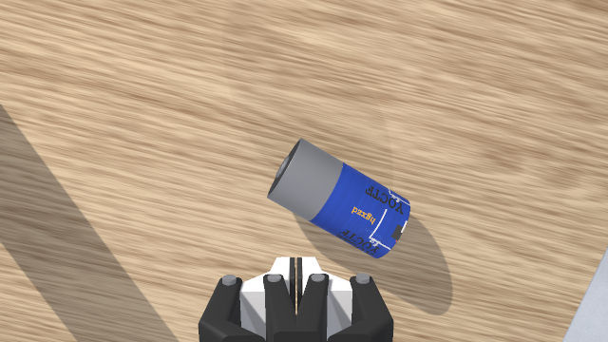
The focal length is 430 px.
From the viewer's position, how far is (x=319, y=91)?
21.3 cm

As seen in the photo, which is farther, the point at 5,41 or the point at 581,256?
the point at 581,256

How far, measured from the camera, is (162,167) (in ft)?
0.741

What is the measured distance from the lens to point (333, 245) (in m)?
0.236

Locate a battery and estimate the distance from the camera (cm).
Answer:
[340,199], 19.4 cm

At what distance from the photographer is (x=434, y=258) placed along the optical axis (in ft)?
0.776

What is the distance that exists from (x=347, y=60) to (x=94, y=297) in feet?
0.633

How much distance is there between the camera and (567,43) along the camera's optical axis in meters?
0.204

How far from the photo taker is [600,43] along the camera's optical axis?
20.3 cm

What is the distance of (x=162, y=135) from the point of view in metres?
0.221

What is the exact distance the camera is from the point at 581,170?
22.1cm

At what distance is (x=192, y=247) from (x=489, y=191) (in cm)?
16.1

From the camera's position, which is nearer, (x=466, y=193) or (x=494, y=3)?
(x=494, y=3)

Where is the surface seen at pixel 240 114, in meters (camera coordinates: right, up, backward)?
(-0.032, 0.028, -0.217)

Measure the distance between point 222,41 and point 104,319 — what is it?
0.174 metres

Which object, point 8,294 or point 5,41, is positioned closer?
point 5,41

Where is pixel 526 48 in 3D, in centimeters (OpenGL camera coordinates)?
(10.5, 5.8, -20.5)

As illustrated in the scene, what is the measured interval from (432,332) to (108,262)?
0.616ft
